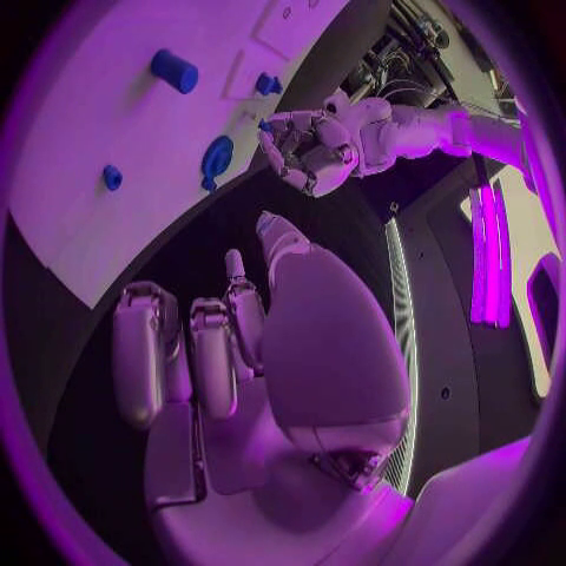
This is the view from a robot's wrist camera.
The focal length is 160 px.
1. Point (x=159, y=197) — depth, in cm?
16.0 centimeters
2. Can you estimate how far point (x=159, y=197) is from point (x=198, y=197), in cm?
9.4 centimeters
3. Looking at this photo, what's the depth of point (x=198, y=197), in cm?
24.7 centimeters
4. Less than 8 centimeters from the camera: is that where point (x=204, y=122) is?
no
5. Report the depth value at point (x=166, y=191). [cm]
16.6 centimeters
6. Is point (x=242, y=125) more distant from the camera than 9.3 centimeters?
yes
